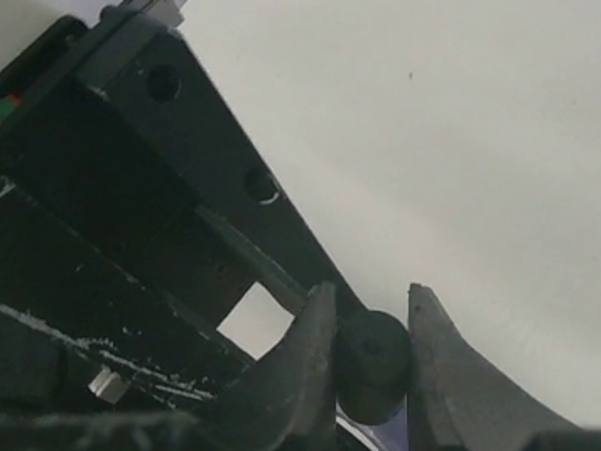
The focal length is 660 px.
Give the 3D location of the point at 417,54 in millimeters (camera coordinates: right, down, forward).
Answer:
(98, -141, 538)

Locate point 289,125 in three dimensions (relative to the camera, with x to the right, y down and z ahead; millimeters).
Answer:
(-8, -86, 575)

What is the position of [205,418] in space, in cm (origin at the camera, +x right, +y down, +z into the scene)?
(-1.1, 2.3, 8.0)

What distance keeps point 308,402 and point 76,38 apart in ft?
0.353

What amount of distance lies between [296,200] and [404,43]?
0.530 ft

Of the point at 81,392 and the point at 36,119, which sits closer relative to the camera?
the point at 36,119

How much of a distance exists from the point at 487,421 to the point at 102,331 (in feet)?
0.317

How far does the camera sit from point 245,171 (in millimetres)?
159

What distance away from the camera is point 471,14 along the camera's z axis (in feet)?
1.729

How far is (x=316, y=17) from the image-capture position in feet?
2.005

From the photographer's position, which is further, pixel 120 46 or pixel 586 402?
pixel 586 402

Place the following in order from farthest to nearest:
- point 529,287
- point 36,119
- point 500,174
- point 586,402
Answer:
point 500,174 → point 529,287 → point 586,402 → point 36,119

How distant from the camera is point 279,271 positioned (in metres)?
0.166

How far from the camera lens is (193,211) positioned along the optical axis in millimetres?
181

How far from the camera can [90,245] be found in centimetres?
14.4

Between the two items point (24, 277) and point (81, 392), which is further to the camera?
point (81, 392)

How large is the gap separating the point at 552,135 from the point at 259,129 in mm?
257

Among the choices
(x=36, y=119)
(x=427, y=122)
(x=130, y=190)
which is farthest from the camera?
(x=427, y=122)

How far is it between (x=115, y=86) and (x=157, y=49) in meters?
0.012

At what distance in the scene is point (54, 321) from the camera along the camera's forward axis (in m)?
0.142

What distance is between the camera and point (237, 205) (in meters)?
0.157

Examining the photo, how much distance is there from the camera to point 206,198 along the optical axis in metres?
0.154

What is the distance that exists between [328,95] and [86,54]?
0.434 meters
